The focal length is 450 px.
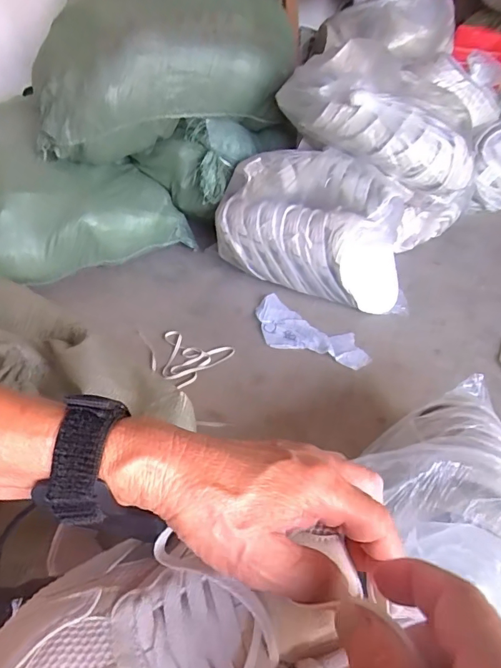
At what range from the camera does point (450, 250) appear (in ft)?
3.89

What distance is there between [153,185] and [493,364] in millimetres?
1034

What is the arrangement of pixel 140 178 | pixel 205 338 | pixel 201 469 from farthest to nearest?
pixel 140 178, pixel 205 338, pixel 201 469

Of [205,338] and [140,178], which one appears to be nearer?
[205,338]

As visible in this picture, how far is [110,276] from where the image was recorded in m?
1.29

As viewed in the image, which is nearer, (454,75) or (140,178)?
(454,75)

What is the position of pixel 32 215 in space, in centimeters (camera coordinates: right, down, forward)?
(-55.6, -30.2, 115.1)

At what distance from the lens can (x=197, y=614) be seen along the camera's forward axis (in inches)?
8.32

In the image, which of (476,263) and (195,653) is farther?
(476,263)

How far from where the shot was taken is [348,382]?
88.2cm

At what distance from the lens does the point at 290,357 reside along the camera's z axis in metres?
0.96

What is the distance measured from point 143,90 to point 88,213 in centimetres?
34.8

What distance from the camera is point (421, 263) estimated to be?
3.752ft

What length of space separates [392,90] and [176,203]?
0.66 metres

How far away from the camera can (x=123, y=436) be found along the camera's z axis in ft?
0.66

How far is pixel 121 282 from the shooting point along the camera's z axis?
1268 mm

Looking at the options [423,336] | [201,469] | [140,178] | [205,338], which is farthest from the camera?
[140,178]

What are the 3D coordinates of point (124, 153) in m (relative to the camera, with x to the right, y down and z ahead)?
(-0.380, -0.544, 1.363)

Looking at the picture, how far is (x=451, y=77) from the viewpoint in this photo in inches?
42.15

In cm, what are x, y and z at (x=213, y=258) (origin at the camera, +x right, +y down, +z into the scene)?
(-10.5, -21.7, 130.2)

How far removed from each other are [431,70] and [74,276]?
103.0 centimetres
